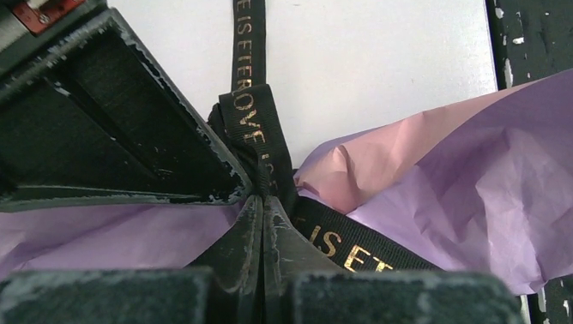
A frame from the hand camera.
Prompt: Compute the depth of the spot at pixel (427, 45) in camera coordinates.
Response: approx. 20.1 cm

Prompt: depth check: the spot at pixel (129, 51) vs the spot at pixel (1, 269), which is farther
Response: the spot at pixel (1, 269)

Prompt: What distance separates the spot at pixel (477, 37) from the spot at pixel (131, 126)?
Response: approx. 17.6 cm

Prompt: So how much further back is the spot at pixel (477, 37) than the spot at pixel (131, 126), then?
Response: approx. 8.3 cm

Prompt: Along the viewing direction, how far away is the spot at pixel (557, 219)?
Response: approx. 12.9 cm

Prompt: Camera-to-spot at pixel (457, 136) range?
Response: approx. 13.6 cm

Prompt: What is the Euclidean distance between the spot at pixel (1, 269) and the spot at pixel (457, 136)?
Response: approx. 23.4 cm

